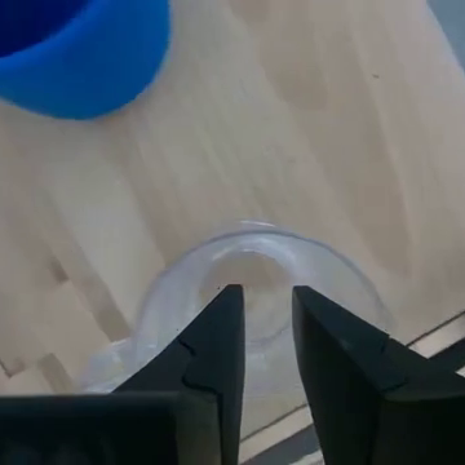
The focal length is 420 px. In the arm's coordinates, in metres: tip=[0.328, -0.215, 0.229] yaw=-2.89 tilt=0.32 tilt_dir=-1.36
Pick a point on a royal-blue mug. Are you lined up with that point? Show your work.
Royal-blue mug: at (63, 56)
Spot straight below the gripper: (258, 263)
Offset right in the image ≈ -0.056 m
Offset up in the image ≈ 0.063 m
Image right, in the arm's axes = (cos(yaw), sin(yaw)) = (cos(-2.89), sin(-2.89)) = (-0.969, -0.249)
Image up, in the arm's axes = (-sin(yaw), cos(yaw)) = (0.249, -0.969)
Move = offset right × image right + offset up × image up = -0.056 × (-0.969, -0.249) + 0.063 × (0.249, -0.969) = (0.070, -0.047) m
Target = tip + move = (0.328, -0.215) + (0.070, -0.047) = (0.398, -0.262) m
Length of the move = √(0.070² + (-0.047)²) = 0.084 m
Lined up (within 0.02 m)? 0.084 ≥ 0.02, so no
